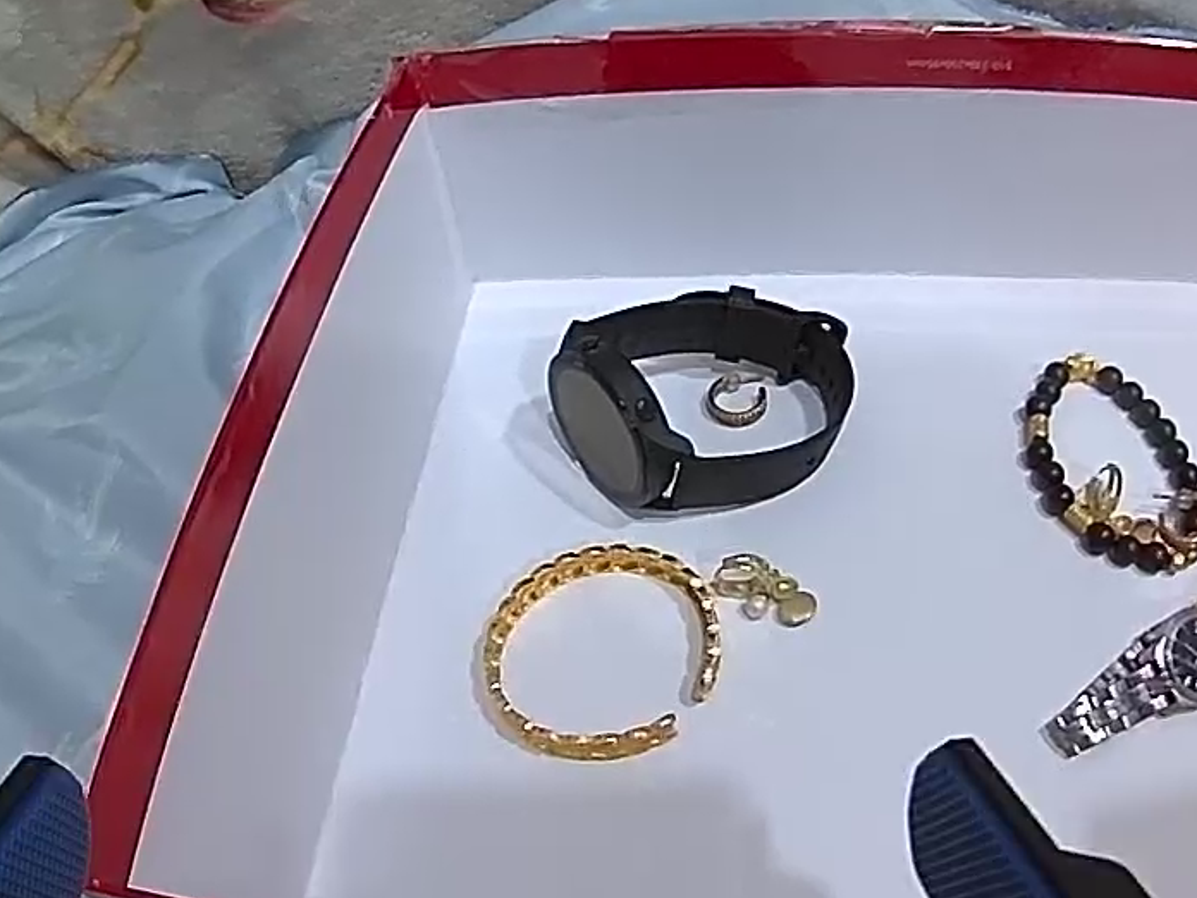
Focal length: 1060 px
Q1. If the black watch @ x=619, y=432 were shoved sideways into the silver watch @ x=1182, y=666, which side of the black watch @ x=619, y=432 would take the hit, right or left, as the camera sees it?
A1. Right

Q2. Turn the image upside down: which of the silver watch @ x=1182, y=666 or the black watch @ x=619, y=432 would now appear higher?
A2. The silver watch

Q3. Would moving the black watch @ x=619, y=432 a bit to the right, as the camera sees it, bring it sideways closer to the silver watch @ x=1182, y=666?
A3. Yes

